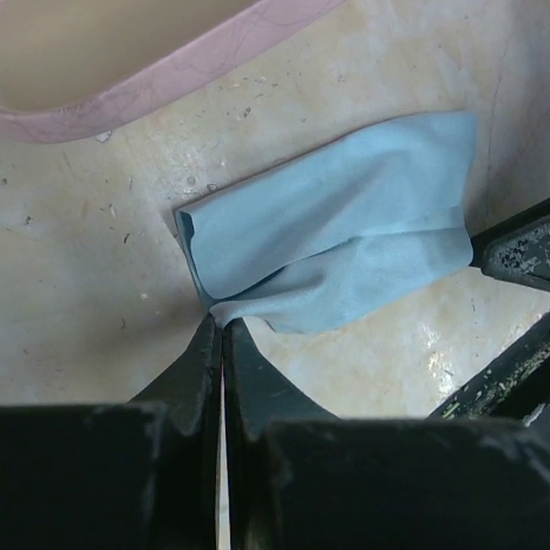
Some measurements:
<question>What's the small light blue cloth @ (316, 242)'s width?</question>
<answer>6.5cm</answer>
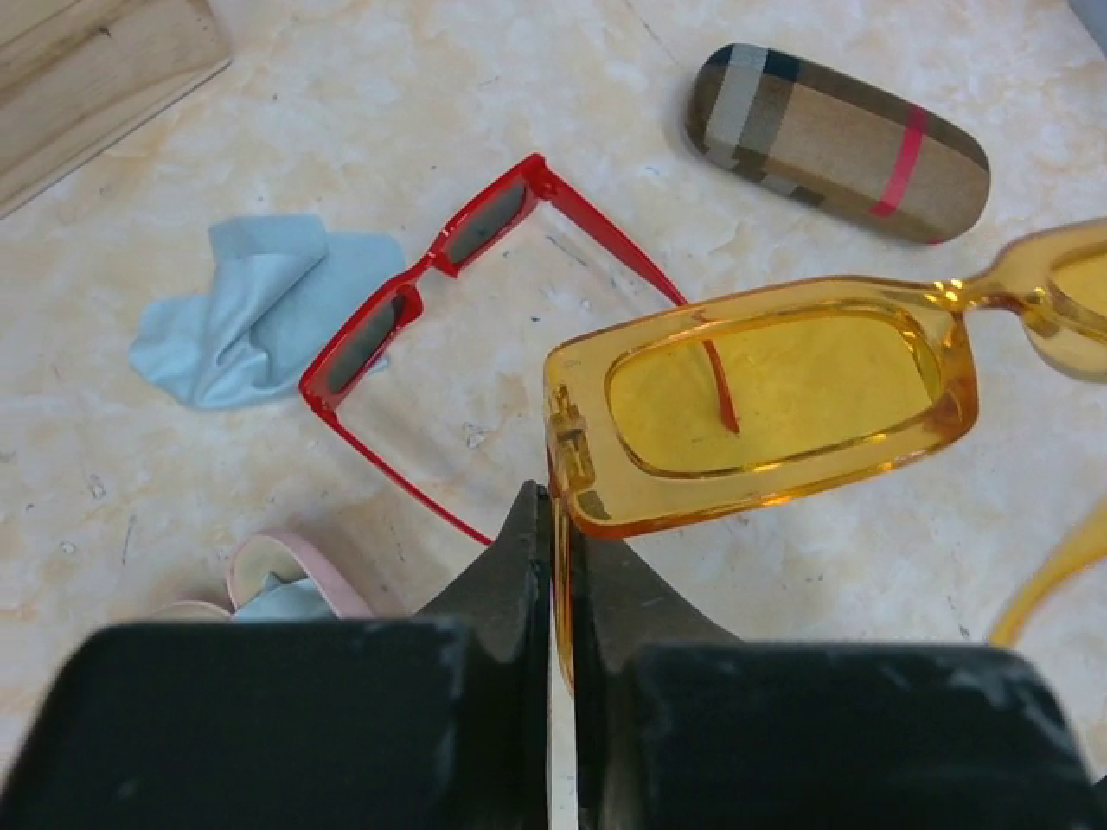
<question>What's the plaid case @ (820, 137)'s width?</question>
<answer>6.2cm</answer>
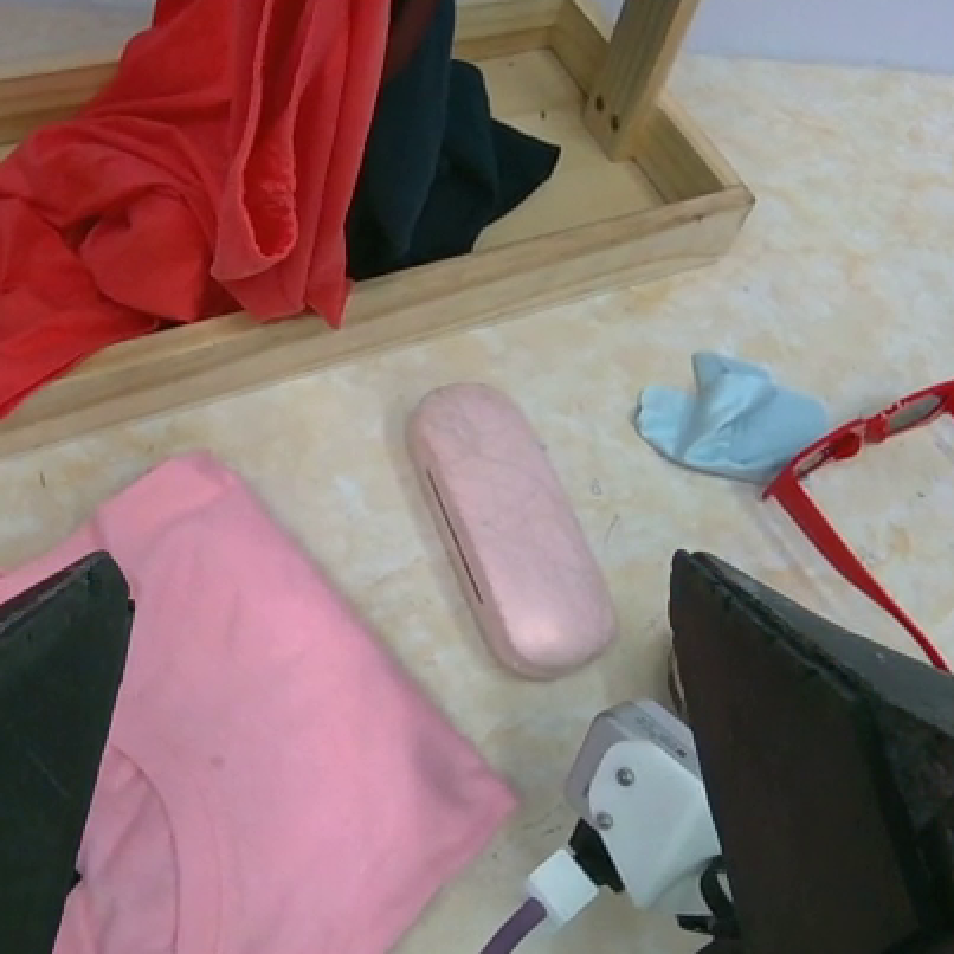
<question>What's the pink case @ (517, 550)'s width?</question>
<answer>6.5cm</answer>
